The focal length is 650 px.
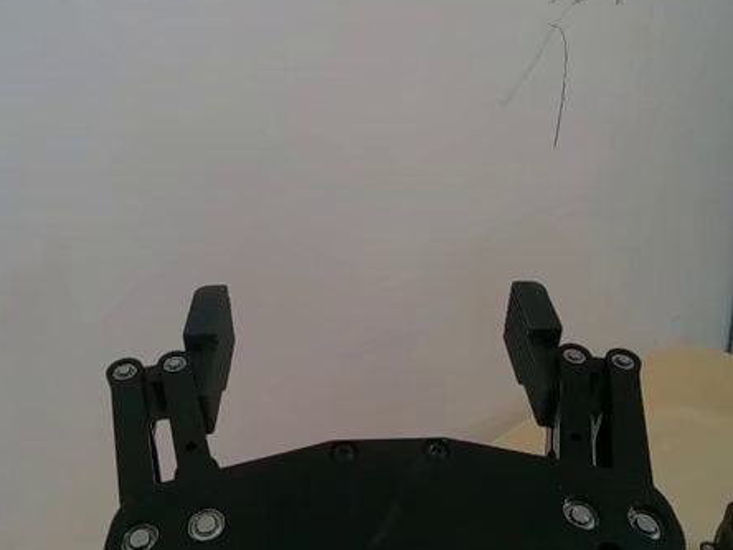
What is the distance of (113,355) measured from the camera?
370mm

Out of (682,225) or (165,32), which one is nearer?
(165,32)

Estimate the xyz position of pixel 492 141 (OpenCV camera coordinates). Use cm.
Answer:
(10.4, -11.1, 53.2)

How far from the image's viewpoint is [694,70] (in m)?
0.696

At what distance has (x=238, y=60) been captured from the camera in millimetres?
372

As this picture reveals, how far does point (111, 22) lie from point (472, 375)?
41.8 cm

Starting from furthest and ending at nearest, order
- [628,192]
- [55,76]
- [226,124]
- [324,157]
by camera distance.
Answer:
[628,192] > [324,157] > [226,124] > [55,76]

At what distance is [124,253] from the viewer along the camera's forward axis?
1.181ft

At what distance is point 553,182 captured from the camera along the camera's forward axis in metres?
0.597

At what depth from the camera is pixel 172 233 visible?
37.6 centimetres

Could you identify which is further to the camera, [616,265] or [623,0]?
[616,265]

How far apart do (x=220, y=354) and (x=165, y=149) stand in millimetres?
221

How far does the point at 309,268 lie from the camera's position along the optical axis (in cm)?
44.7

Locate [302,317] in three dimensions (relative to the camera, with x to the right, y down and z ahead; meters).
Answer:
(-0.044, 0.029, 0.454)

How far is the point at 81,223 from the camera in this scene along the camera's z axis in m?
0.342

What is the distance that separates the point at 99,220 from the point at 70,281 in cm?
3.6

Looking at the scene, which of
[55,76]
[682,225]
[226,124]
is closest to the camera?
[55,76]

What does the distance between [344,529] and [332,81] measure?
1.152ft

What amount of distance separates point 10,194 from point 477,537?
29.6cm

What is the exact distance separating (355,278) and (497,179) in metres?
0.162

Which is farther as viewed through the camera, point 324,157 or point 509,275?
point 509,275

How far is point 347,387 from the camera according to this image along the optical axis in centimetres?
49.7

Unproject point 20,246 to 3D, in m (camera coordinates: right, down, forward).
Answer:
(-0.174, -0.014, 0.325)
